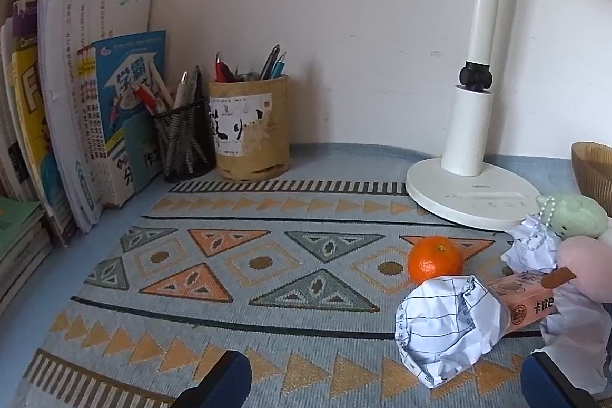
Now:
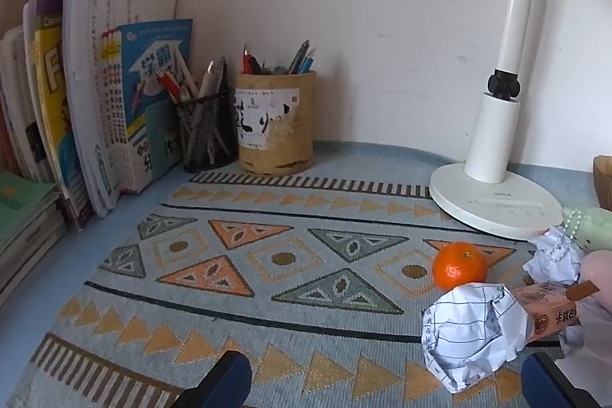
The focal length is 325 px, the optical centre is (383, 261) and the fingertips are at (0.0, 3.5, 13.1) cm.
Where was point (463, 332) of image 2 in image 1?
[435, 326]
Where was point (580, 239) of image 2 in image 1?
[555, 225]
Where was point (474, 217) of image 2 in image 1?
[451, 211]
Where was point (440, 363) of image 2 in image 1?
[414, 359]
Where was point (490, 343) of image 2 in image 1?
[465, 336]
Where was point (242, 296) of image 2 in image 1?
[221, 302]
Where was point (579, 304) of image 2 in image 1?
[557, 292]
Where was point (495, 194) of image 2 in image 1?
[473, 187]
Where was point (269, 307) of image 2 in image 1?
[247, 311]
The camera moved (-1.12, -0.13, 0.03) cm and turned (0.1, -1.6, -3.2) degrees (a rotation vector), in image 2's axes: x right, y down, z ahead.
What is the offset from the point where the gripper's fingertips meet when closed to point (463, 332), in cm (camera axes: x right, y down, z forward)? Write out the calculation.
In image 1: (435, 326)
Lens distortion: too large to triangulate
Depth by eye ≈ 15.0 cm
Right of the camera ≈ 3.9 cm
Down from the camera ≈ 3.4 cm
From the fingertips = (right, down, depth) − fingertips = (3.9, 3.4, 15.0) − (0.0, 3.5, 13.1) = (3.9, -0.1, 1.9) cm
Between the fingers? no
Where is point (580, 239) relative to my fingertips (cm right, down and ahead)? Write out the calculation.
In image 1: (555, 225)
Lens distortion: too large to triangulate
Depth by eye ≈ 18.4 cm
Right of the camera ≈ 12.9 cm
Down from the camera ≈ -1.5 cm
From the fingertips = (right, down, depth) − fingertips = (12.9, -1.5, 18.4) − (0.0, 3.5, 13.1) = (12.9, -5.0, 5.3) cm
Between the fingers? no
